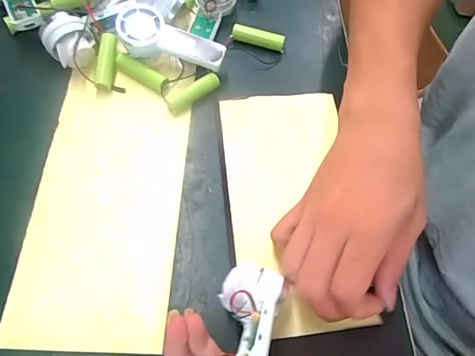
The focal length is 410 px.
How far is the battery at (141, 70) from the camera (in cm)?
36.1
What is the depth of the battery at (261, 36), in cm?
39.0
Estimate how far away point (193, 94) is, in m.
0.349
